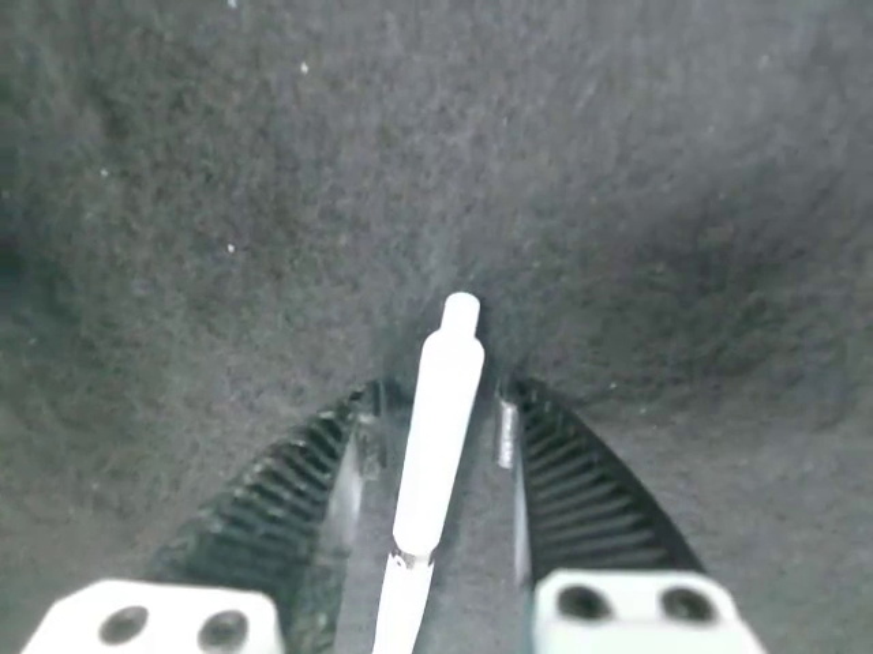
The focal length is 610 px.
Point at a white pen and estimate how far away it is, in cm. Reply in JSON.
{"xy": [453, 354], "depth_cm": 11.5}
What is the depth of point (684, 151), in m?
0.09
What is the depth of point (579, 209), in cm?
9.8
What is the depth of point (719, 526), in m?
0.13
